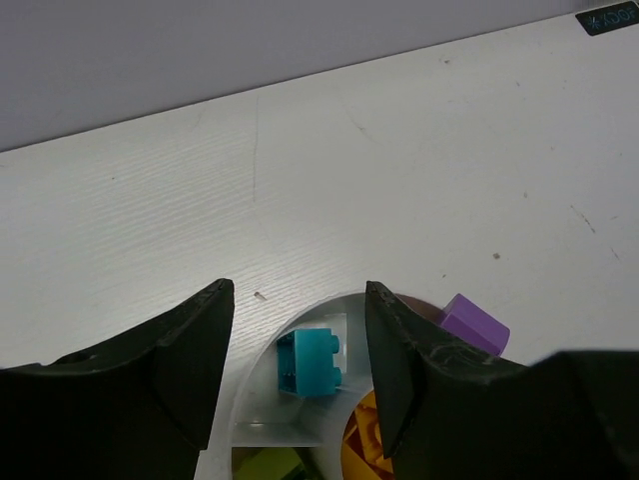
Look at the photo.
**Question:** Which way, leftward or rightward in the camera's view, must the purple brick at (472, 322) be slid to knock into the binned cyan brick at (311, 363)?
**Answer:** leftward

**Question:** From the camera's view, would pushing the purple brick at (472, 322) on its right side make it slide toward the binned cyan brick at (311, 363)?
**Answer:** yes

